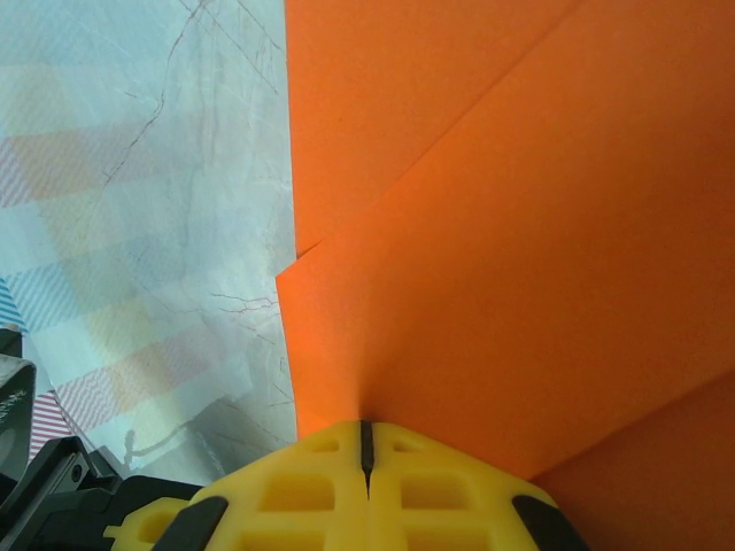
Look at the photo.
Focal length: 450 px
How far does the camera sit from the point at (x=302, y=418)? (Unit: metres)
0.113 m

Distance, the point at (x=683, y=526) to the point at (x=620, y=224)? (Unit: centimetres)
3.8 cm

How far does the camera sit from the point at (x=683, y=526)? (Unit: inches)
2.1 in

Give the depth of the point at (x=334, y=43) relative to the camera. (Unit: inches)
2.6 in

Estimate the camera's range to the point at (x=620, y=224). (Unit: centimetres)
4.7 cm

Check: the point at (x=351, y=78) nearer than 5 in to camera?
Yep

